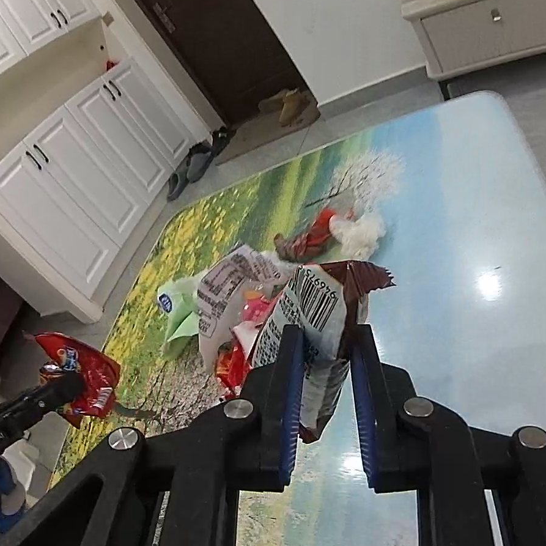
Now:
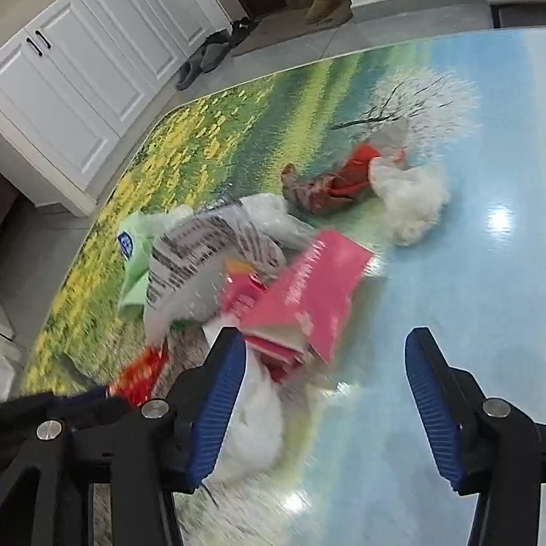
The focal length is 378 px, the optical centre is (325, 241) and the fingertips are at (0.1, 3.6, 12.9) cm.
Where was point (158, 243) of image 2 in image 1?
[200, 286]
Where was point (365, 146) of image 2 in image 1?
[326, 210]
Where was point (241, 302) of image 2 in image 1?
[258, 315]
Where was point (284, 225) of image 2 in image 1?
[279, 263]
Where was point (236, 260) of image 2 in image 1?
[251, 289]
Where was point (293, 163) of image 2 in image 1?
[280, 233]
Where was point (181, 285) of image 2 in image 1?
[219, 316]
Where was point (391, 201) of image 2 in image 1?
[344, 239]
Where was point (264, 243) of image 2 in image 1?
[269, 266]
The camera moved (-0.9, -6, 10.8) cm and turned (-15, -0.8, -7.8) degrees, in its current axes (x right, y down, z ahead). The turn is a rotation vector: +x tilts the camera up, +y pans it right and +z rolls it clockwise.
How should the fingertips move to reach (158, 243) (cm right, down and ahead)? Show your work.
Same point in image 1: (200, 286)
Lens distortion: large, but it has little effect on this depth
Corrected for the turn = (200, 286) rotated by (15, 0.8, 7.8) degrees = (207, 170)
Parallax in y = 170 − 243 = -73 px
Pixels from centre = 170 − 241 = -71 px
Depth = (focal length × move down − pixels from centre × move ahead) ÷ parallax = (378 × (-6) − (-71) × 10.8) ÷ (-73) = (-2268 − (-766.8)) ÷ (-73) = -1501.2 ÷ (-73) = 20.6 cm
Right of the camera ≈ -9.7 cm
Down from the camera ≈ 0.1 cm
From the fingertips = (right, down, depth) − fingertips = (-9.7, 0.1, 20.6) − (0.1, 3.6, 12.9) = (-9.8, -3.5, 7.7) cm
Between the fingers? no
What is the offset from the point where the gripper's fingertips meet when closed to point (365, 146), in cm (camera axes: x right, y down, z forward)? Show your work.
Same point in image 1: (326, 210)
Lens distortion: too large to triangulate
Depth ≈ 23.1 cm
Right of the camera ≈ 2.5 cm
Down from the camera ≈ -6.0 cm
From the fingertips = (right, down, depth) − fingertips = (2.5, -6.0, 23.1) − (0.1, 3.6, 12.9) = (2.4, -9.6, 10.2) cm
Between the fingers? no
